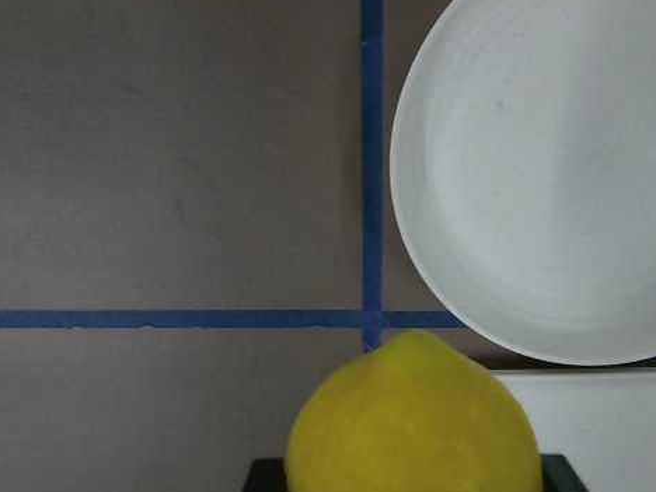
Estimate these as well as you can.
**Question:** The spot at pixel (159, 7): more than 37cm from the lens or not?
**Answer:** No

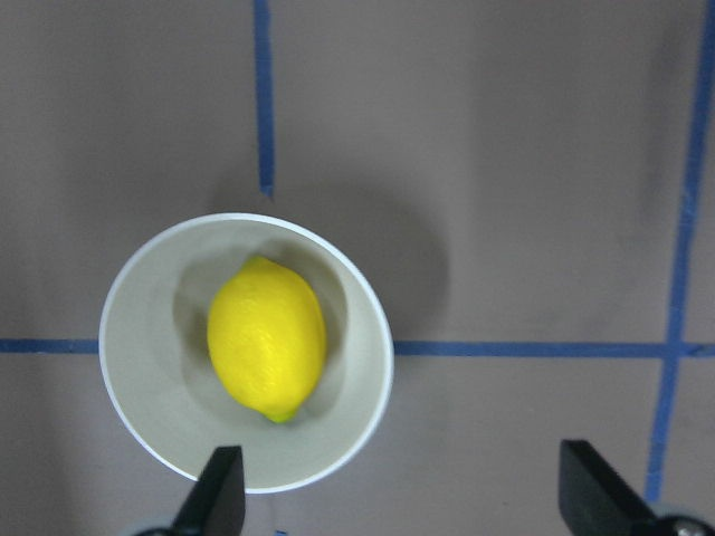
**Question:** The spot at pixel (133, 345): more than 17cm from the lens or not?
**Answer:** Yes

